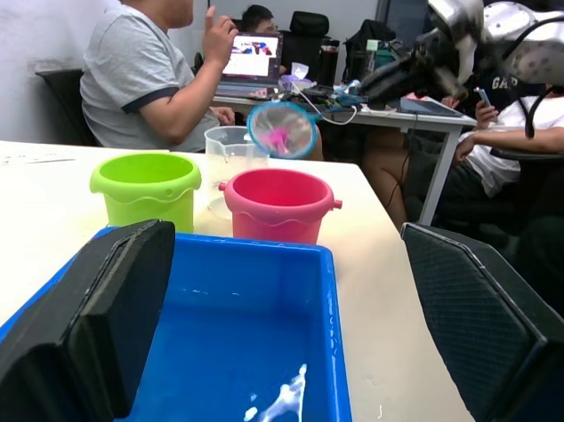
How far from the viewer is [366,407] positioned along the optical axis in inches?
9.97

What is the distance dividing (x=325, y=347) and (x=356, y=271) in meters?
0.207

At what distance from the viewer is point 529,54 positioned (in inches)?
13.73

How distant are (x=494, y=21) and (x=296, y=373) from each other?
39.4 centimetres

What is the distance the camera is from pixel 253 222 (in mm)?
358

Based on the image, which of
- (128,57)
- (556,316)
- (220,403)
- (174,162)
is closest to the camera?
(556,316)

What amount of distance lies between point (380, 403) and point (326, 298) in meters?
0.093

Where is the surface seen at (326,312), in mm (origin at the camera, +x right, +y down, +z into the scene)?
(29, 67, 231)

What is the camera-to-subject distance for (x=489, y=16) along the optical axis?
0.364 m

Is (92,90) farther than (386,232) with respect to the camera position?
Yes

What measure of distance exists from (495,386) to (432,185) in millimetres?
1494

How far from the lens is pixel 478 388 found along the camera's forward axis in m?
0.066

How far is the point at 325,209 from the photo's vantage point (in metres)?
0.362

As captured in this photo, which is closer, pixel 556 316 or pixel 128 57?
pixel 556 316

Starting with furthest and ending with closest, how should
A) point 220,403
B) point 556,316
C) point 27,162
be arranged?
point 27,162
point 220,403
point 556,316

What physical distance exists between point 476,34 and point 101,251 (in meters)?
0.388

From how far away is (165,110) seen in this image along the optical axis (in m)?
0.912

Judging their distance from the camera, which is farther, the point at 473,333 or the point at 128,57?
the point at 128,57

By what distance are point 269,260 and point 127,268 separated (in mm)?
239

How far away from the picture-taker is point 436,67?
0.363 meters

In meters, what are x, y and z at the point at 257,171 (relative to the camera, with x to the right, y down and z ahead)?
(-0.031, -0.050, 0.435)

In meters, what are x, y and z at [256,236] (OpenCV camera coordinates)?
(-0.027, 0.027, 0.366)

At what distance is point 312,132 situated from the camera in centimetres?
40.7
